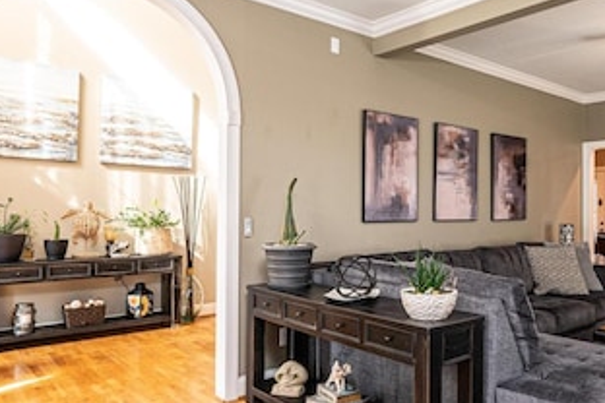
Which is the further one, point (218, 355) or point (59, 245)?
point (59, 245)

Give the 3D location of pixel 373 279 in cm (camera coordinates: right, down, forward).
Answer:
(41, 43, 290)

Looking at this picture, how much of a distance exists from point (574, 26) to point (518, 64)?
4.07 feet

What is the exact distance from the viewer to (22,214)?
5.66 m

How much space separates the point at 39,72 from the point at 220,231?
10.2 ft

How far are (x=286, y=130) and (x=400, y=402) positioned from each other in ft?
6.69

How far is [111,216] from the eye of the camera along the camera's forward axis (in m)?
6.06

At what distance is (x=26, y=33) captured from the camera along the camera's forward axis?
574cm

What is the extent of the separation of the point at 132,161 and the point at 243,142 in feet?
9.27

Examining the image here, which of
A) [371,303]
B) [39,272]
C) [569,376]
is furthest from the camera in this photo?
[39,272]

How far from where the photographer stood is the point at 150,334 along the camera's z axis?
5691 millimetres

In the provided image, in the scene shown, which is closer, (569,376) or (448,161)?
(569,376)

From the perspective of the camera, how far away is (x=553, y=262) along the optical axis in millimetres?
4624

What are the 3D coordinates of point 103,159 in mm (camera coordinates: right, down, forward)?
(-1945, -429, 6051)

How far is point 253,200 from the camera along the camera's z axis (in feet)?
12.3

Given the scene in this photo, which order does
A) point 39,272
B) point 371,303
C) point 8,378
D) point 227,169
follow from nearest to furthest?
point 371,303, point 227,169, point 8,378, point 39,272

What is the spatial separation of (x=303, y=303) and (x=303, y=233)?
95 centimetres

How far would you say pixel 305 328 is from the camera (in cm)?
301

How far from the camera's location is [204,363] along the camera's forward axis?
4.54 metres

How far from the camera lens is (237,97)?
12.2 feet

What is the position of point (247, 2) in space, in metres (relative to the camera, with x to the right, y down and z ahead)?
(-0.34, -1.36, 3.79)

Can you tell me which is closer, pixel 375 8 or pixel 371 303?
pixel 371 303

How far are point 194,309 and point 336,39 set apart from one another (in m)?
3.61
